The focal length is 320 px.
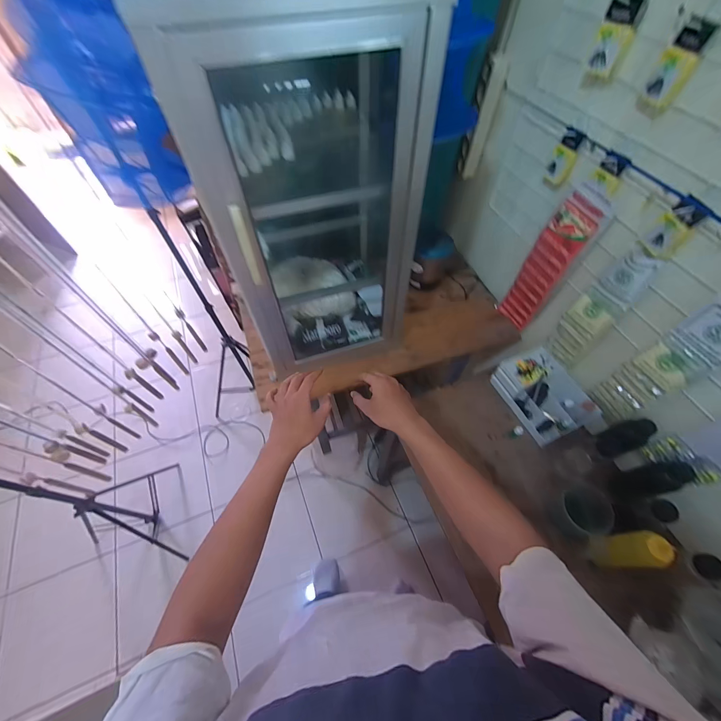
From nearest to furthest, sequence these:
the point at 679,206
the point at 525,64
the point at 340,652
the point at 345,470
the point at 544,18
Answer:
the point at 340,652 → the point at 679,206 → the point at 544,18 → the point at 525,64 → the point at 345,470

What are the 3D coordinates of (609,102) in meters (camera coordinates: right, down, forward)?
(0.462, -0.480, 0.593)

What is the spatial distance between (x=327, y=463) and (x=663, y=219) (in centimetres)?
139.3

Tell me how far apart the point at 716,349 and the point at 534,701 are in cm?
61.7

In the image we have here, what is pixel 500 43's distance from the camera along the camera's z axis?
74.0cm

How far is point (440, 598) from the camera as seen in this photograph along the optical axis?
4.023 feet

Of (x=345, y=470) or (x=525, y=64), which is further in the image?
(x=345, y=470)

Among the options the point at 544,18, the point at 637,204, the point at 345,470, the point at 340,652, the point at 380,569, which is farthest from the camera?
the point at 345,470

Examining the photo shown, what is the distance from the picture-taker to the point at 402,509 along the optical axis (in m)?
1.417

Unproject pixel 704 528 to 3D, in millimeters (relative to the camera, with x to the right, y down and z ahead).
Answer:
(700, 342, 650)

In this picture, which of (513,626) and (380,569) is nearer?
(513,626)

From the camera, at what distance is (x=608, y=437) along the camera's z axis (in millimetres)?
707

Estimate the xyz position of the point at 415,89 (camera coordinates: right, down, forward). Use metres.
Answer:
(0.074, -0.363, 0.427)

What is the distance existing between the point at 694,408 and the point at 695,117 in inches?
19.30

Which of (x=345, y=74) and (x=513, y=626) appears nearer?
(x=513, y=626)

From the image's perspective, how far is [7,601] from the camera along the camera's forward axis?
1.194 metres

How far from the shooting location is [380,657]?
1.029 feet

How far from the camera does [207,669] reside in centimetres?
30.2

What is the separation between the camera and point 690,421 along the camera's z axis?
0.615 meters

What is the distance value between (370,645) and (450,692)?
0.095m

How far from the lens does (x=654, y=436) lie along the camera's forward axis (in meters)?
0.700

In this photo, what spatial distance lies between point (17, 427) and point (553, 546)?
51.72 inches

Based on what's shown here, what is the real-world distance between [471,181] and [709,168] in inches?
21.99
